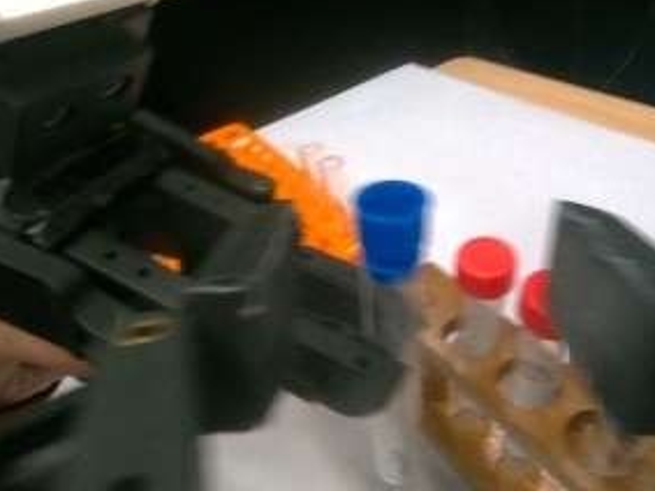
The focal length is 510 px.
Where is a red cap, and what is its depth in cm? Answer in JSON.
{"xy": [484, 253], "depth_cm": 17.3}
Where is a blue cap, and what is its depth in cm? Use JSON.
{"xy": [389, 202], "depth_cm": 11.1}
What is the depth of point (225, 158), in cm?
17.2
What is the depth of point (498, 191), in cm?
42.4
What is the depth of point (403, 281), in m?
0.116
